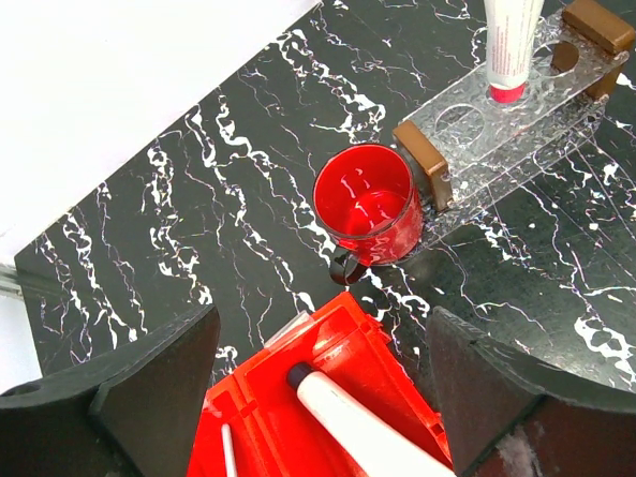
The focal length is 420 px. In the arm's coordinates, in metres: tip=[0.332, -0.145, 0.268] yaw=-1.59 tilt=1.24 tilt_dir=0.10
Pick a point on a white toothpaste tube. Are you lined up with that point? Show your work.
White toothpaste tube: pixel (511, 18)
Going straight down, the gripper lands at: (418, 374)
Offset right in the picture ≈ 0.096 m
Offset up in the picture ≈ 0.205 m
Picture right, in the arm's axes = (cos(yaw), sin(yaw)) = (cos(-1.59), sin(-1.59)) = (-0.019, -1.000)
Picture up, in the arm's axes = (-sin(yaw), cos(yaw)) = (1.000, -0.019)
Move = offset right * picture right + offset up * picture up = 0.096 * (-0.019, -1.000) + 0.205 * (1.000, -0.019) = (0.203, -0.100) m
Goal = tip + move = (0.332, -0.145) + (0.203, -0.100) = (0.535, -0.245) m
Distance to move = sqrt(0.203^2 + (-0.100)^2) = 0.226 m
Lined up (within 0.02 m)? 0.226 >= 0.02, so no
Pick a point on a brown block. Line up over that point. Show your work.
Brown block: pixel (432, 161)
Going straight down, the gripper lands at: (418, 374)
Offset right in the picture ≈ 0.035 m
Offset up in the picture ≈ 0.162 m
Picture right, in the arm's axes = (cos(yaw), sin(yaw)) = (cos(-1.59), sin(-1.59)) = (-0.019, -1.000)
Picture up, in the arm's axes = (-sin(yaw), cos(yaw)) = (1.000, -0.019)
Move = offset right * picture right + offset up * picture up = 0.035 * (-0.019, -1.000) + 0.162 * (1.000, -0.019) = (0.161, -0.038) m
Goal = tip + move = (0.332, -0.145) + (0.161, -0.038) = (0.493, -0.183) m
Distance to move = sqrt(0.161^2 + (-0.038)^2) = 0.165 m
Lined up before the move (within 0.02 m)? 0.165 >= 0.02, so no
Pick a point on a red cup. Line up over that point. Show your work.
Red cup: pixel (368, 208)
Going straight down, the gripper lands at: (418, 374)
Offset right in the picture ≈ -0.036 m
Offset up in the picture ≈ 0.162 m
Picture right, in the arm's axes = (cos(yaw), sin(yaw)) = (cos(-1.59), sin(-1.59)) = (-0.019, -1.000)
Picture up, in the arm's axes = (-sin(yaw), cos(yaw)) = (1.000, -0.019)
Move = offset right * picture right + offset up * picture up = -0.036 * (-0.019, -1.000) + 0.162 * (1.000, -0.019) = (0.163, 0.033) m
Goal = tip + move = (0.332, -0.145) + (0.163, 0.033) = (0.495, -0.112) m
Distance to move = sqrt(0.163^2 + 0.033^2) = 0.166 m
Lined up before the move (within 0.02 m)? 0.166 >= 0.02, so no
